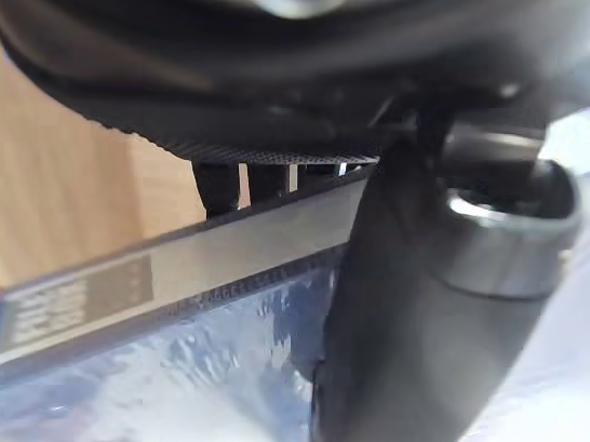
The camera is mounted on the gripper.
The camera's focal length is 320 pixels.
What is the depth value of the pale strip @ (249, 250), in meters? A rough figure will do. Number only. 0.09
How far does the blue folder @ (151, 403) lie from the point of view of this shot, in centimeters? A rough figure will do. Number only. 9
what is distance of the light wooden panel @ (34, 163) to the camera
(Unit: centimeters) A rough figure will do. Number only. 46
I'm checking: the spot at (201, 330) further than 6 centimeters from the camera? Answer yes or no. Yes
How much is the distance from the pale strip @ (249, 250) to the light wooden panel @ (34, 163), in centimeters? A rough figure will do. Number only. 52
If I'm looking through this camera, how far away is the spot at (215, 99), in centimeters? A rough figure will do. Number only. 5
